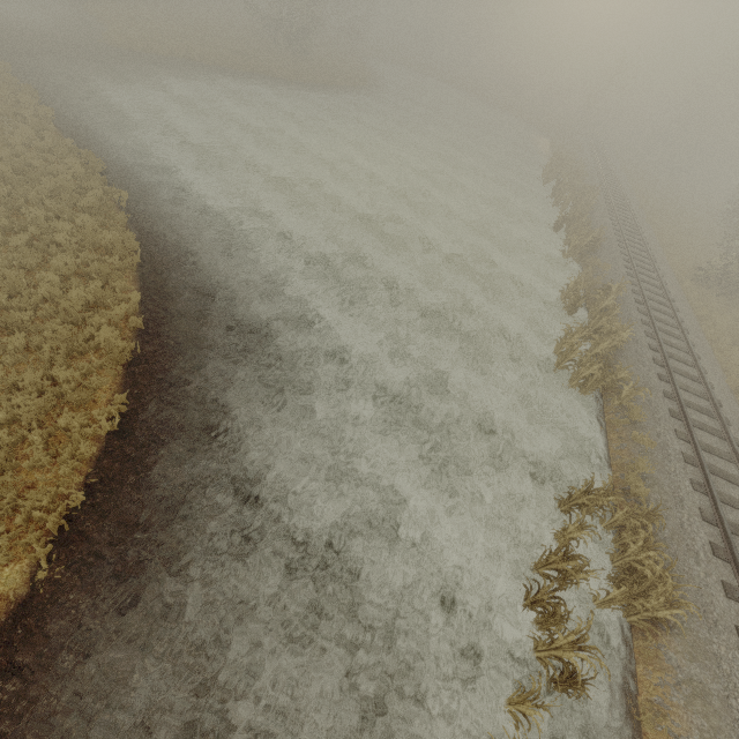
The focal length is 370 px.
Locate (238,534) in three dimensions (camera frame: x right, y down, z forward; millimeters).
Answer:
(-2752, 3455, 7758)

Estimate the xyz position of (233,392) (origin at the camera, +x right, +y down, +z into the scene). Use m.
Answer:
(-3.67, 0.61, 9.98)

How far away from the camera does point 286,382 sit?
10.7 meters

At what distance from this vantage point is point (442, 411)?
11.6 meters

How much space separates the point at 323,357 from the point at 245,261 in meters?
5.37

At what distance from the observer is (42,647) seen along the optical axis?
5887 mm

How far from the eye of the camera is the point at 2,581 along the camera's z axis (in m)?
6.25

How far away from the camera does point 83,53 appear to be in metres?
24.0

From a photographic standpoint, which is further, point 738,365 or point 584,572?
point 738,365

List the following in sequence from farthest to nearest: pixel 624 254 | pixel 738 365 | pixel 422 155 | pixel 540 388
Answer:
pixel 422 155, pixel 624 254, pixel 738 365, pixel 540 388

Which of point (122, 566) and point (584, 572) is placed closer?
point (122, 566)

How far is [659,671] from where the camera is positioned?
25.2 ft

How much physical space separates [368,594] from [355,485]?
2358 millimetres

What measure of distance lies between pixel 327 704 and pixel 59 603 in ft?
16.1

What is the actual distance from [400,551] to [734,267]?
2700cm

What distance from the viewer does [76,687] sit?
5719 mm

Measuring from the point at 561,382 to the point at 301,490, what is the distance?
10.7m

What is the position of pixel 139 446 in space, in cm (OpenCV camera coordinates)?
(-520, 173, 834)

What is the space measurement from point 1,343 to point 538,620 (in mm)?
14097

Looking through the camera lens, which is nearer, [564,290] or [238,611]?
[238,611]

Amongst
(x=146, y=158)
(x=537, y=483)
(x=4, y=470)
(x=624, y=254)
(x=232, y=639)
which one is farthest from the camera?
(x=624, y=254)

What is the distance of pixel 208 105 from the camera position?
2386cm

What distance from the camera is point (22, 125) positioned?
15391 mm
